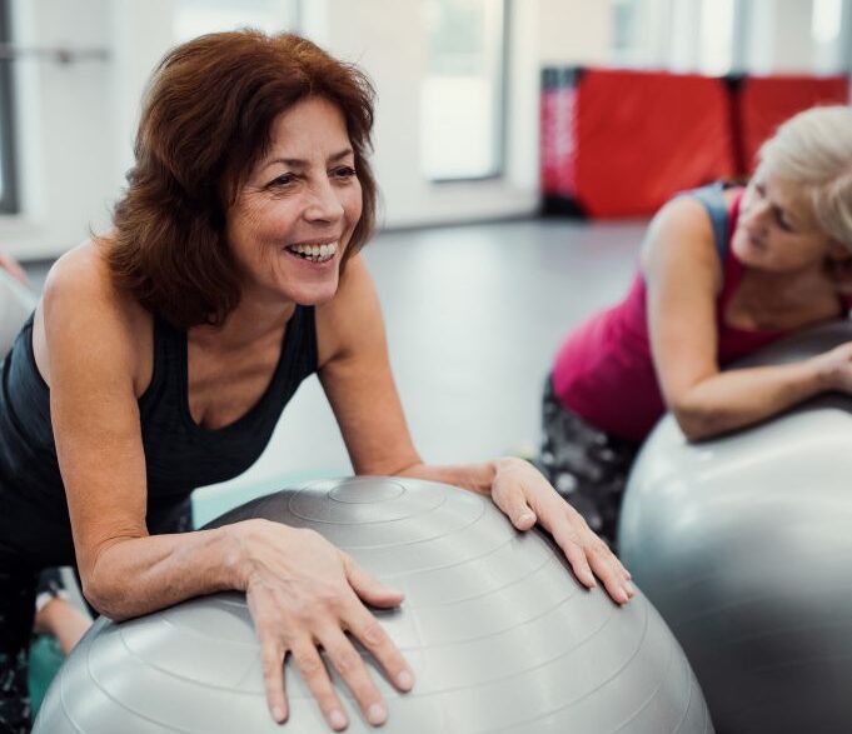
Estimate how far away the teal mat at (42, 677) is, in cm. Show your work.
Edges: (62, 652), (31, 714)
Physical span ≈ 11.1 cm
Span in the image = √((62 − 31)² + (714 − 652)²) = 69 px
Focal length ≈ 1200 px
Distance from the camera = focal length × physical span ÷ span in the image = 1200 × 11.1 ÷ 69 = 193.0 cm
